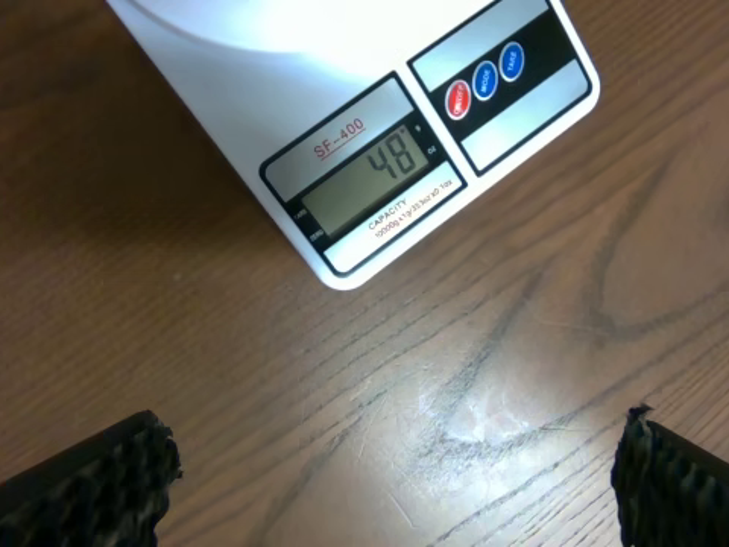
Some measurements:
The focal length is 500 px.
> How far from the camera would you say the spot at pixel (x=442, y=120) is?
approximately 7.9 inches
> How far into the scene is the spot at pixel (x=706, y=122), counting from the camera?
approximately 9.2 inches
> How far away does the spot at pixel (x=594, y=435) sit from the point where this was shot?
approximately 9.3 inches
